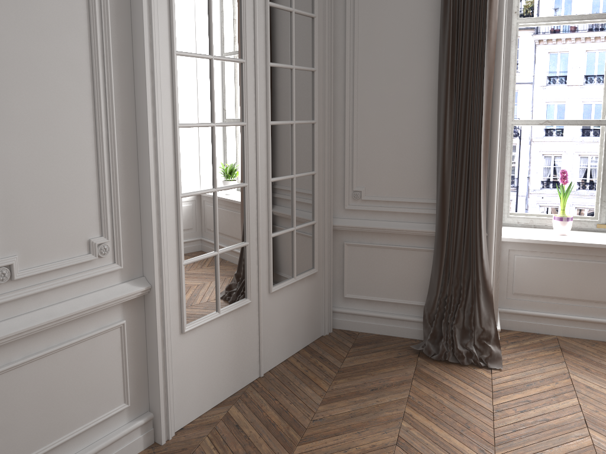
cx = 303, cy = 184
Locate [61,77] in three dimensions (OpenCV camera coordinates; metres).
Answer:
(-0.93, -0.41, 2.01)

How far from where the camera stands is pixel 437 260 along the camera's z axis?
11.3ft

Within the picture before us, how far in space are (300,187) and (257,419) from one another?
4.51 feet

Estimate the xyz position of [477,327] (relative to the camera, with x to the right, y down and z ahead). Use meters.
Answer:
(1.12, 0.92, 3.36)

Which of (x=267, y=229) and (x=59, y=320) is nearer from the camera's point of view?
(x=59, y=320)

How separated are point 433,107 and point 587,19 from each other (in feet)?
4.35

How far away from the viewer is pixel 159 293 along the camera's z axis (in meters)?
2.41

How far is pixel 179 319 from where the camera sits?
2.55 metres

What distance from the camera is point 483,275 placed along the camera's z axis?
3369mm

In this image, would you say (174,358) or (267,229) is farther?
(267,229)

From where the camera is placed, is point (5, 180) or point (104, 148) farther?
point (104, 148)

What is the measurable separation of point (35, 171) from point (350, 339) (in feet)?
7.93

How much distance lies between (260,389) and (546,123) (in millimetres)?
2717

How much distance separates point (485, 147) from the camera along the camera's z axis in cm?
323

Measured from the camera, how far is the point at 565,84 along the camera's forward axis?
6.33 metres

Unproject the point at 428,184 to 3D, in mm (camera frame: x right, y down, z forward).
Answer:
(842, -3, 3502)

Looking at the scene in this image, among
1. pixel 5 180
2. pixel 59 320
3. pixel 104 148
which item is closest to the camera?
pixel 5 180

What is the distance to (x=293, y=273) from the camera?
334 cm

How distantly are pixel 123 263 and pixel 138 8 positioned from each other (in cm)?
111

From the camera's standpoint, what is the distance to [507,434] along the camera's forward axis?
2.56 metres

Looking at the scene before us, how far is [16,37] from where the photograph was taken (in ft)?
6.12

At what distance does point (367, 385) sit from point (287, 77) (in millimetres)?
1869

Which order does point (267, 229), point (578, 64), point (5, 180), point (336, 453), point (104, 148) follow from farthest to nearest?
point (578, 64)
point (267, 229)
point (336, 453)
point (104, 148)
point (5, 180)
